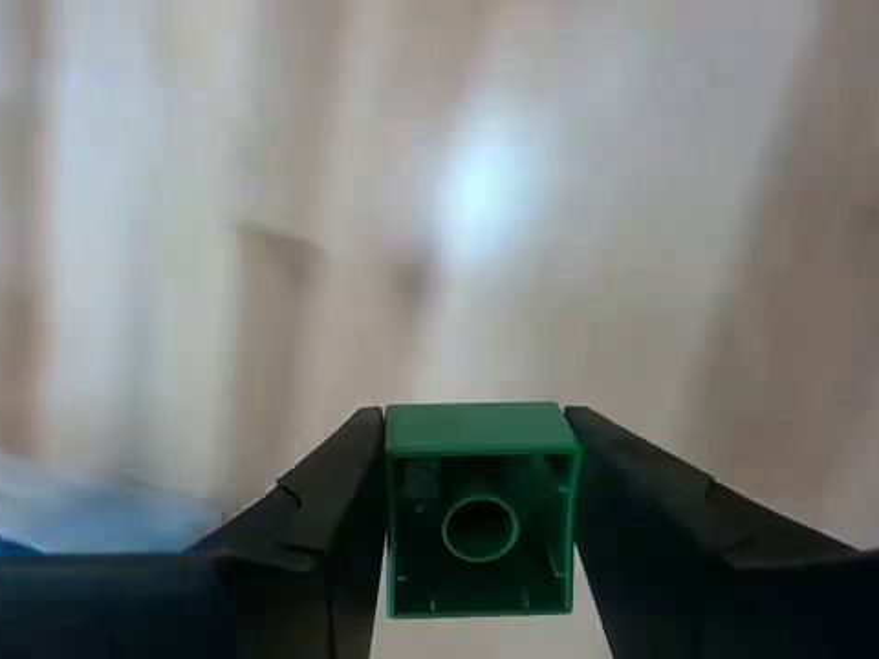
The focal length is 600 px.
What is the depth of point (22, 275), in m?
0.261
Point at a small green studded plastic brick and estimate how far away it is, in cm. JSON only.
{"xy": [482, 456], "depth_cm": 10.0}
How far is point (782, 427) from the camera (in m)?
0.178
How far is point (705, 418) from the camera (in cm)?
18.5
